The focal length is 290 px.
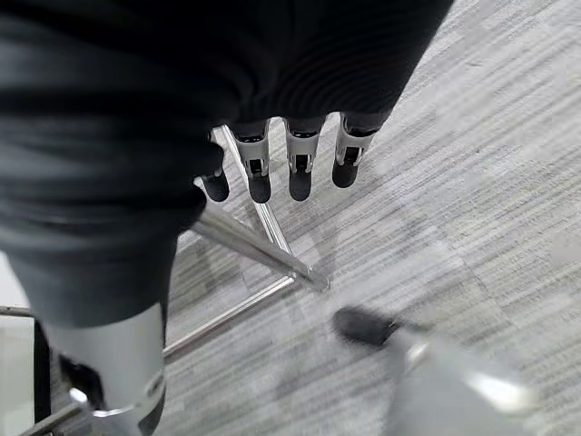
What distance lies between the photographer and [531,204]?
0.55m

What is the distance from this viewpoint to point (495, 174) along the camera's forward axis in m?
0.59

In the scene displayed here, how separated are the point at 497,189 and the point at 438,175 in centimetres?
11.2

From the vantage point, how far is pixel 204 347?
747mm

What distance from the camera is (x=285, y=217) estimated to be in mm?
745

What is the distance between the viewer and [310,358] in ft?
2.09

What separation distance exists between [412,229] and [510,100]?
349 millimetres

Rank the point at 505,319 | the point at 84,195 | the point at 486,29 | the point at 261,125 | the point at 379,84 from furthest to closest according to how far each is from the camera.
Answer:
the point at 486,29 → the point at 505,319 → the point at 261,125 → the point at 379,84 → the point at 84,195

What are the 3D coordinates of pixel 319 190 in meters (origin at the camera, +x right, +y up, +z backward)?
(0.110, 0.109, -0.727)

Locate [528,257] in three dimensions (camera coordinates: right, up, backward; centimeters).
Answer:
(47.9, -4.7, -53.7)

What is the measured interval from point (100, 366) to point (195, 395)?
775mm

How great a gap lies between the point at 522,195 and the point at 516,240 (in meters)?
0.09

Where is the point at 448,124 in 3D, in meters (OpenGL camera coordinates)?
(0.390, 0.245, -0.645)

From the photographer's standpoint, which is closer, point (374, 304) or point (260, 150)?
point (260, 150)

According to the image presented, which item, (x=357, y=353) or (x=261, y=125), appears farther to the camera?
(x=357, y=353)

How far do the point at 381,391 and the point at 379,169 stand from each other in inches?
18.96

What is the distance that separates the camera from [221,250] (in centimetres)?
79.8

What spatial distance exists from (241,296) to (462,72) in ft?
2.48

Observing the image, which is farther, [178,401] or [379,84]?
[178,401]

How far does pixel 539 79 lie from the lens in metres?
0.60

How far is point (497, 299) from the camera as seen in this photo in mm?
540

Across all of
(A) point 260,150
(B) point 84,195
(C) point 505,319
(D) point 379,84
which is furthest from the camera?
(C) point 505,319

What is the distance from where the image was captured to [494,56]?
643mm
